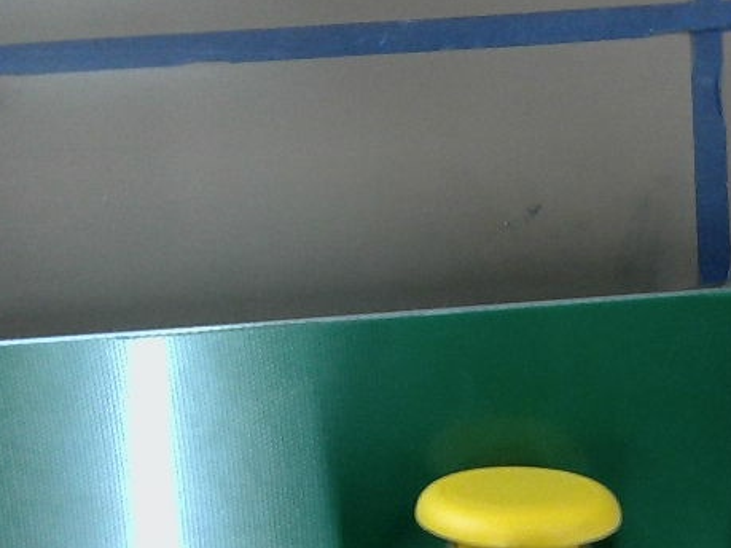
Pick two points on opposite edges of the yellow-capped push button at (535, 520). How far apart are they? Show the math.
Physical size ≈ 4.1 cm
Opposite edges: (418, 520), (620, 520)
Size in the image = 620 - 418 = 202 px
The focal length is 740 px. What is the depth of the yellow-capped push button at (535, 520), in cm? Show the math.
Distance from the camera = focal length * physical size / size in the image = 740 * 4.1 / 202 = 15.0 cm
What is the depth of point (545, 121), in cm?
23.2
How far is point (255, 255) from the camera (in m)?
0.235
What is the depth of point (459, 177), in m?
0.233
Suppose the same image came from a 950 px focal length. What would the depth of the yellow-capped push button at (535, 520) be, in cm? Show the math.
Distance from the camera = focal length * physical size / size in the image = 950 * 4.1 / 202 = 19.3 cm
